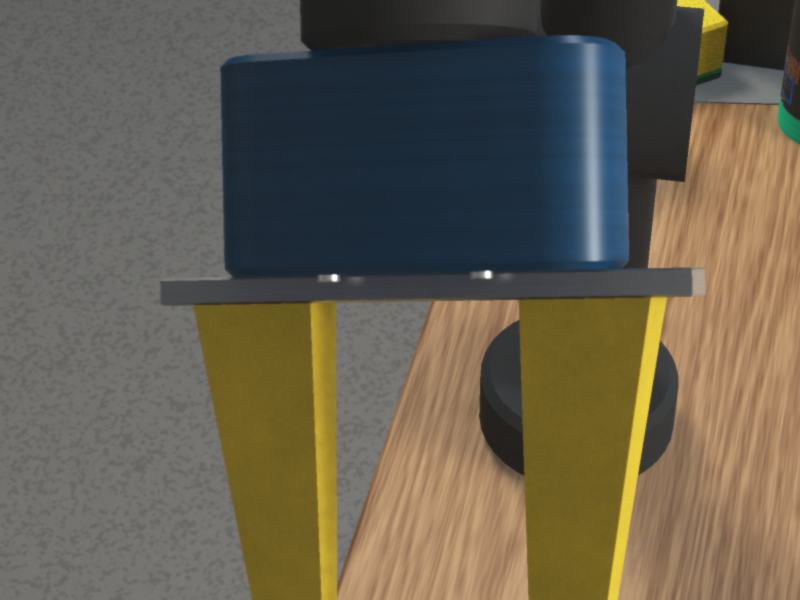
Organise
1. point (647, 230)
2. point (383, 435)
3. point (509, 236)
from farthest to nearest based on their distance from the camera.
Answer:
point (383, 435), point (647, 230), point (509, 236)

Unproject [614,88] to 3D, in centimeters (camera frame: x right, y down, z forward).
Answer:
(4.4, -4.3, 41.1)

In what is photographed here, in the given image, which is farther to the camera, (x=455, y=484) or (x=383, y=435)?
(x=383, y=435)

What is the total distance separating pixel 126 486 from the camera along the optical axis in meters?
1.759

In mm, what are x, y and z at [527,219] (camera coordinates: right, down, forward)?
(26, -16, 405)

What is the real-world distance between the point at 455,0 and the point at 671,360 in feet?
1.728

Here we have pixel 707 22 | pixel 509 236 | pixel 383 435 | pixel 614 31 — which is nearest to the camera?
pixel 509 236

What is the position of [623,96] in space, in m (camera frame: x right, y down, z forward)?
(0.047, -0.043, 0.418)

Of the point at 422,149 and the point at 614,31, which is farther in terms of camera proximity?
the point at 614,31

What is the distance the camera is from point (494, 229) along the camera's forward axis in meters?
0.408

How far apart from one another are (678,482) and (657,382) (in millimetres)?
46

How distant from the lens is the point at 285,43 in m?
2.238

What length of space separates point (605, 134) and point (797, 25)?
0.661 meters

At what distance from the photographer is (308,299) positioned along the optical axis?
17.04 inches

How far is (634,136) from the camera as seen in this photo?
769mm

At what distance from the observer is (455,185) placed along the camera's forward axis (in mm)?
410

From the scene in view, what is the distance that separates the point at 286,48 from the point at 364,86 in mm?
1833

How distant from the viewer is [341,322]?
190.9 cm

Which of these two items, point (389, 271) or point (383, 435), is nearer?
point (389, 271)

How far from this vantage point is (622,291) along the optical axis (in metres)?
0.409

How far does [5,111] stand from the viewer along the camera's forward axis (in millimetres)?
2151

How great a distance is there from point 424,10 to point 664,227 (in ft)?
2.097
